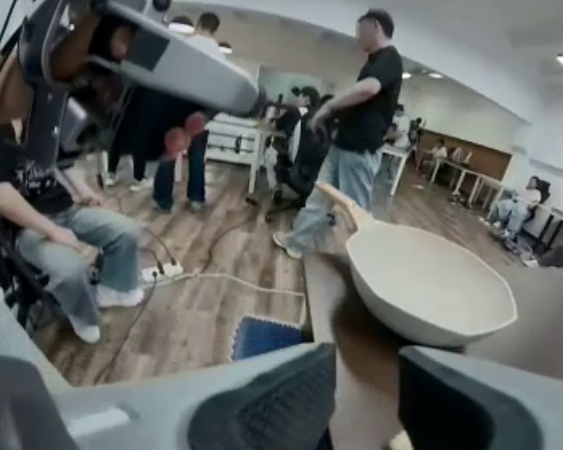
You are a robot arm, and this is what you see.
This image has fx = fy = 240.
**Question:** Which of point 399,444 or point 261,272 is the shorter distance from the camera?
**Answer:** point 399,444

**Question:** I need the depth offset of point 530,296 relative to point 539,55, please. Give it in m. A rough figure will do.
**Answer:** -1.8

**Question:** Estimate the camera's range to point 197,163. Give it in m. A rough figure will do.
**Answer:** 2.2

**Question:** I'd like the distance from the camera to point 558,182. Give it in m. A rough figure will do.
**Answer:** 2.5

